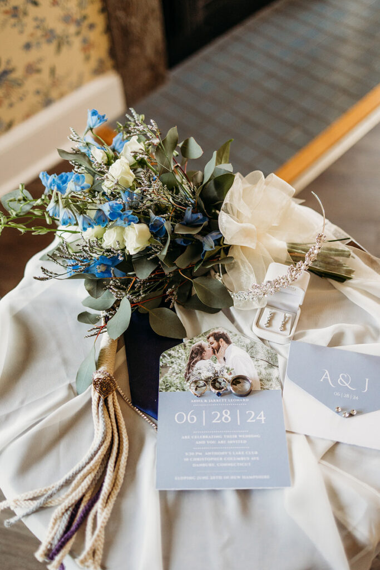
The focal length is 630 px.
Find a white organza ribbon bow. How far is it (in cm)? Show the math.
Pixel: (262, 227)
Edge pixels: (239, 307), (278, 177)
Apparent size = √((278 - 239)² + (307 - 177)²) = 136 px
Physical size ≈ 14.7 cm
Depth = focal length · physical size / apparent size = 630 · 14.7 / 136 = 68.1 cm
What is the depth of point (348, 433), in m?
0.617
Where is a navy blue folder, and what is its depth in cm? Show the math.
Pixel: (144, 362)
Edge pixels: (143, 314), (147, 413)
Apparent size = √((147 - 143)² + (413 - 314)²) = 99 px
Physical size ≈ 10.6 cm
Depth = focal length · physical size / apparent size = 630 · 10.6 / 99 = 67.5 cm
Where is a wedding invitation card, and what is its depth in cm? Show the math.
Pixel: (221, 414)
Edge pixels: (214, 329), (226, 488)
Apparent size = √((226 - 214)² + (488 - 329)²) = 159 px
Physical size ≈ 15.7 cm
Depth = focal length · physical size / apparent size = 630 · 15.7 / 159 = 62.2 cm
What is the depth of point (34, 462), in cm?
61.5
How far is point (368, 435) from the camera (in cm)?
61.5
